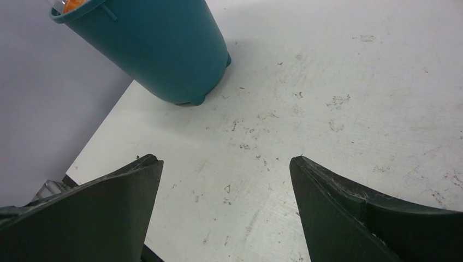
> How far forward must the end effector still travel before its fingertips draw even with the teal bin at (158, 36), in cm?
27.4 cm.
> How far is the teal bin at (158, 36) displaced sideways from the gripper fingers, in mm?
110 mm to the left.
